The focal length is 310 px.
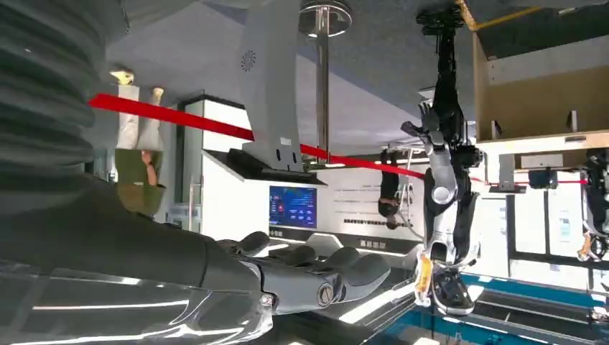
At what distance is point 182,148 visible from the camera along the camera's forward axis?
3626mm

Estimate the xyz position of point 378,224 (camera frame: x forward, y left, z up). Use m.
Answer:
(8.268, -1.967, -1.320)

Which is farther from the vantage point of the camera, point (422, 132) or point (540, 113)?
point (540, 113)

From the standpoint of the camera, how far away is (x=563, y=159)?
373.5 centimetres

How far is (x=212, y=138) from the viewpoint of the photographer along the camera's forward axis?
3.356 m

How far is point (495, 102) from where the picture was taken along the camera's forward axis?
250.4 centimetres

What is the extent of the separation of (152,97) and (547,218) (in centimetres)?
790.2

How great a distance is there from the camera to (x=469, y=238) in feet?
5.133

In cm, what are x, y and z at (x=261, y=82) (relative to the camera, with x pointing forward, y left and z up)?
(127.7, 17.7, 38.1)

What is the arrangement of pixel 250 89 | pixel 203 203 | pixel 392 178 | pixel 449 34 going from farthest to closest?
pixel 392 178
pixel 203 203
pixel 449 34
pixel 250 89

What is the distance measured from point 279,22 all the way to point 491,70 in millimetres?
2044

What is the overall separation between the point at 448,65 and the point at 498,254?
7.106 m

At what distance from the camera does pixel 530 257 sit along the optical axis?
22.528ft

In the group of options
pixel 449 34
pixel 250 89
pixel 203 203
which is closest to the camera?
pixel 250 89

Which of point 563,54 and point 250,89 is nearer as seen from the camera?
point 250,89

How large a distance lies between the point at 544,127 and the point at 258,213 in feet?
9.810

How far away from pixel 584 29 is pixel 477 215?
1.561 m

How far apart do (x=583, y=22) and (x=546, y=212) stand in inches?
242.44

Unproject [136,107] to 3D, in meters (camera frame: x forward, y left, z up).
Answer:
(0.984, 0.537, 0.215)

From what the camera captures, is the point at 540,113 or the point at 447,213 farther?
the point at 540,113

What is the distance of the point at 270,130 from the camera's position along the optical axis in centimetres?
125.3

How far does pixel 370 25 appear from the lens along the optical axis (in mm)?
2042

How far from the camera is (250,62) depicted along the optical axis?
1.330 meters
